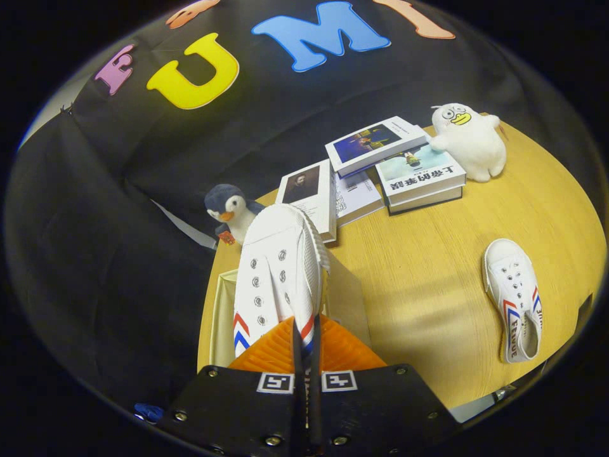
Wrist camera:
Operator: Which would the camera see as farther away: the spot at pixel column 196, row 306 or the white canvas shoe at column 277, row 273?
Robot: the spot at pixel column 196, row 306
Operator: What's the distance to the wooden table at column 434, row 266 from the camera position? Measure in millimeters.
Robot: 306 mm
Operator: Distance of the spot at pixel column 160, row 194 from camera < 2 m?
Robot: yes
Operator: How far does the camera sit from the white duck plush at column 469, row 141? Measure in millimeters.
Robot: 274 mm
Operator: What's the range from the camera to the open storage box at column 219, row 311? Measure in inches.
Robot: 11.4 in
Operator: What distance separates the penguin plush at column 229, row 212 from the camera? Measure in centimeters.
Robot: 48.4 cm
